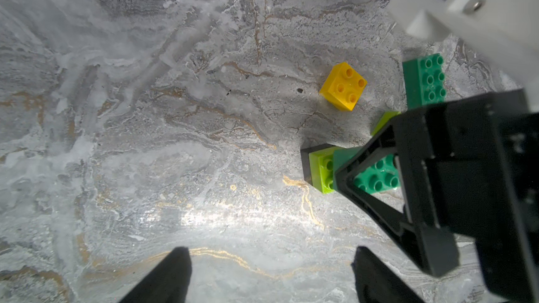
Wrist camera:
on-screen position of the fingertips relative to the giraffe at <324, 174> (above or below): below
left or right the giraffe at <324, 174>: right
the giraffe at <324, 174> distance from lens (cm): 18.2
